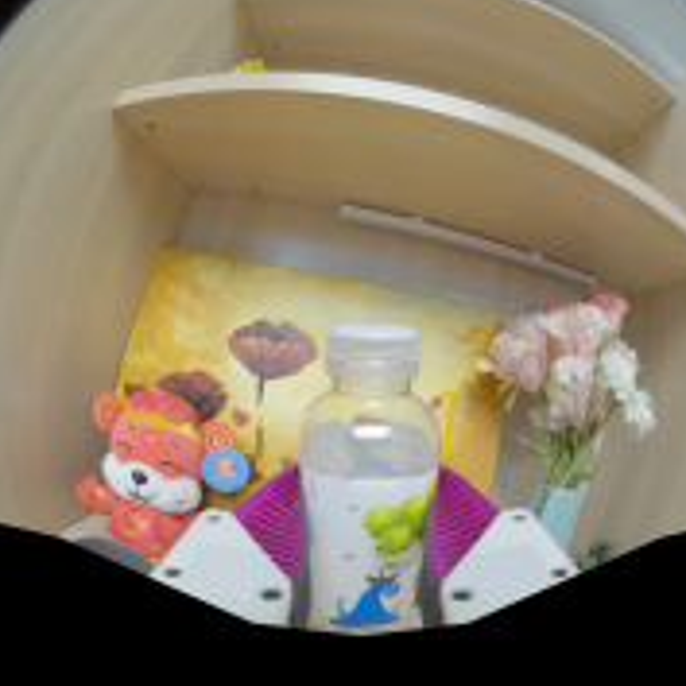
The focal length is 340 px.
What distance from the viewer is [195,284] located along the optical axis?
41.9cm

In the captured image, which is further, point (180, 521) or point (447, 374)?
point (447, 374)

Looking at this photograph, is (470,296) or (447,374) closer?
(447,374)

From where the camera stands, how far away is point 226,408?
0.379m

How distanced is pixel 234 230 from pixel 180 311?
0.481ft

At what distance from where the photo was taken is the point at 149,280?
42.1cm

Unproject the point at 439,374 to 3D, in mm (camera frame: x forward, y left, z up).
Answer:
(388, -114, -37)

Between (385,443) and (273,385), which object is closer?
(385,443)

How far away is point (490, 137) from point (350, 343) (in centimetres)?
22.2

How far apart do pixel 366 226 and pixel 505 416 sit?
33.6 centimetres

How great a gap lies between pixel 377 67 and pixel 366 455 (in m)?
0.647

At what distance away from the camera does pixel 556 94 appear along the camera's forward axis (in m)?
0.377

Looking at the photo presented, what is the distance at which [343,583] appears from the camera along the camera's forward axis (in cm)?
11.4

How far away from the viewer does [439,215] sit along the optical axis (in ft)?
1.298

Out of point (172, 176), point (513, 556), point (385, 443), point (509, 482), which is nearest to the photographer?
point (513, 556)

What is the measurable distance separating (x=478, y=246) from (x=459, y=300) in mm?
80

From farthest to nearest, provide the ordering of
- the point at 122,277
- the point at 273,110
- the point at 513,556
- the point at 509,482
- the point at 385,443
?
1. the point at 509,482
2. the point at 122,277
3. the point at 273,110
4. the point at 385,443
5. the point at 513,556

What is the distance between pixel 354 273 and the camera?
17.79 inches

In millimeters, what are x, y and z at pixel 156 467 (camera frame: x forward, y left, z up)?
(271, 178, -119)

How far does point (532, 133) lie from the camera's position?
19.8cm

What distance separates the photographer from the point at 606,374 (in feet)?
0.838

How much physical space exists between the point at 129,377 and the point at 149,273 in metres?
0.148

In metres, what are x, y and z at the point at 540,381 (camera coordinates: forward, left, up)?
(0.303, -0.200, -0.042)
